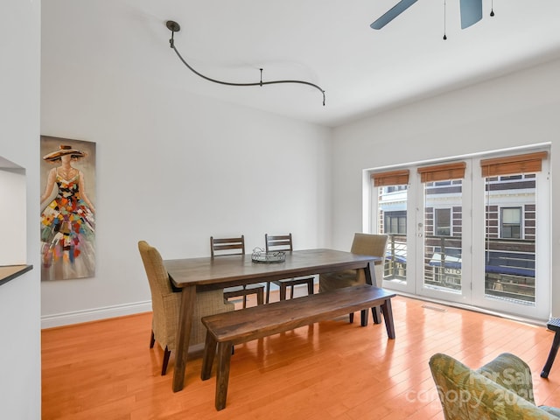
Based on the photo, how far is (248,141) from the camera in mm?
4043

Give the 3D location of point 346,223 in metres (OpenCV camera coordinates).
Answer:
(1.22, 0.25, 4.77)

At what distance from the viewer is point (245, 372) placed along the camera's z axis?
6.62ft

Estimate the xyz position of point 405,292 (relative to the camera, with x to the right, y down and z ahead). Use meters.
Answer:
(1.95, 1.29, 4.08)

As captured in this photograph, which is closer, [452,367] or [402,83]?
[452,367]

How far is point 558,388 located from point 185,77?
4406 mm

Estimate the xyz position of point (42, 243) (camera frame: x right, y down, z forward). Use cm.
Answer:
(-242, 34, 268)

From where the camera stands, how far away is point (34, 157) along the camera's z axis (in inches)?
48.8

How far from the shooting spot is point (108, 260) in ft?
10.00

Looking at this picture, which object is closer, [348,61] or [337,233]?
[348,61]

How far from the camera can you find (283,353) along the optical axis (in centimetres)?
231

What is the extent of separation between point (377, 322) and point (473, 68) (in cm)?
303

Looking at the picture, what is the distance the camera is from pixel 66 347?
2.38 metres

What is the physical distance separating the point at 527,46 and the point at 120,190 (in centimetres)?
452

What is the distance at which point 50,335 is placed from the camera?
2611mm

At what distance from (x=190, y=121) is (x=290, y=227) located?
2252 millimetres

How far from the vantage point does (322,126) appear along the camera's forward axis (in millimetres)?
4922

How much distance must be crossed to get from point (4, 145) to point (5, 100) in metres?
0.16

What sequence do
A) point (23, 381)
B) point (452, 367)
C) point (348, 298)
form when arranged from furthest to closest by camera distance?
point (348, 298)
point (23, 381)
point (452, 367)

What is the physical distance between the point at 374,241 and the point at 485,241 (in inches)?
55.2

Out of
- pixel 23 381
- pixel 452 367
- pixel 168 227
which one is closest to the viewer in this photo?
pixel 452 367

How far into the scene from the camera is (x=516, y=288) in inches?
123

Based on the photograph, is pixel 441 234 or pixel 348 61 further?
pixel 441 234
